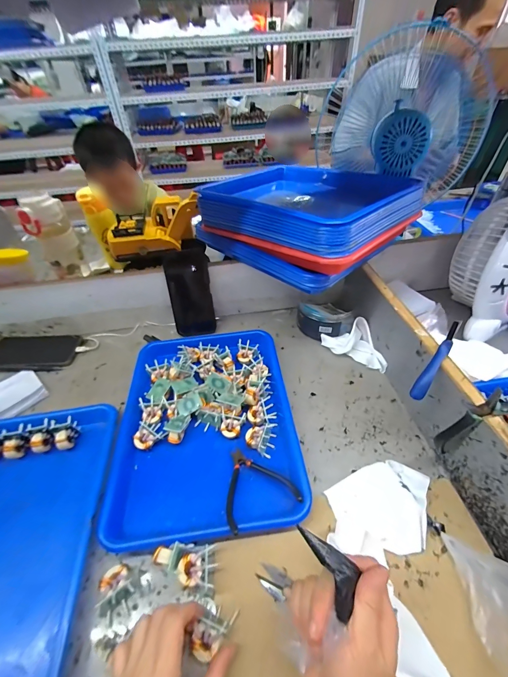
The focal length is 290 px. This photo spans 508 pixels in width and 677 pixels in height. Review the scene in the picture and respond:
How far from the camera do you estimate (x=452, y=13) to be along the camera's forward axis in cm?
87.1

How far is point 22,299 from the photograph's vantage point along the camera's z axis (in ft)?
1.91

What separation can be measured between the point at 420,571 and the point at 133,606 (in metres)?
0.31

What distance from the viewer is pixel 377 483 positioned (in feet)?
1.21

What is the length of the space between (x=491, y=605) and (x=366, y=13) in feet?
6.79

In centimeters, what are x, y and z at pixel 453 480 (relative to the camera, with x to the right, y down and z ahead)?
(25.6, 18.1, 36.7)

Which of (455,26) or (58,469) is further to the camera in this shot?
(455,26)

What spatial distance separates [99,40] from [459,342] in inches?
72.88

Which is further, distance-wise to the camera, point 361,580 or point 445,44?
point 445,44

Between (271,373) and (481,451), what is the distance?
0.29m

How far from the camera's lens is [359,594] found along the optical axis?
0.22m

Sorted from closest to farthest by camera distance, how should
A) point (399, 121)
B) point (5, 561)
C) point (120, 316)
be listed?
point (5, 561) < point (399, 121) < point (120, 316)

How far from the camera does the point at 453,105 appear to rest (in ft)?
3.40

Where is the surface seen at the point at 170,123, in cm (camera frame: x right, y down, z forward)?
(-50.0, -128.6, 171.2)

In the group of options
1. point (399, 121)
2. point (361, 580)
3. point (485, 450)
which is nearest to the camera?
point (361, 580)

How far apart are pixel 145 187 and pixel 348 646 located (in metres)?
1.17

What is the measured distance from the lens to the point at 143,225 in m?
0.71

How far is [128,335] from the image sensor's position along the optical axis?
624 mm

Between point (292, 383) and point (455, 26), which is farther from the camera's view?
point (455, 26)

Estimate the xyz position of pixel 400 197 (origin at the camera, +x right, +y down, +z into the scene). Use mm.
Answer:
(212, -203, 414)

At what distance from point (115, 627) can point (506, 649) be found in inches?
14.33

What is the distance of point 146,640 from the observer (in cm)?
25.0

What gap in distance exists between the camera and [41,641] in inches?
11.21
